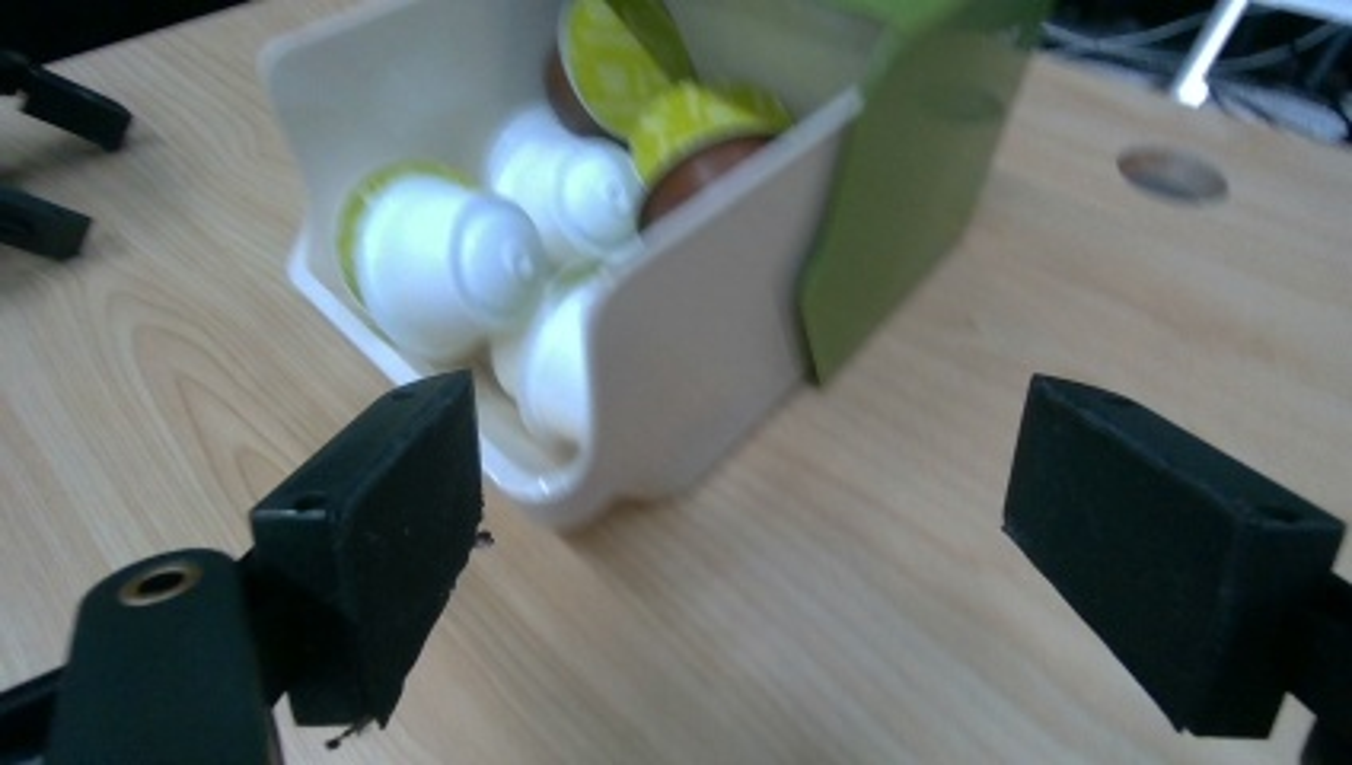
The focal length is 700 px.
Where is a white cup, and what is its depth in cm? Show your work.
Position in the image: (448, 253)
Opposite edges: (358, 234), (531, 307)
Apparent size = √((531 - 358)² + (307 - 234)²) = 188 px
Physical size ≈ 5.1 cm
Distance from the camera = focal length × physical size / apparent size = 700 × 5.1 / 188 = 19.0 cm
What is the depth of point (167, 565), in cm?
6.0
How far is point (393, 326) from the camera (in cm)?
19.5
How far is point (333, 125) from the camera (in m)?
0.204
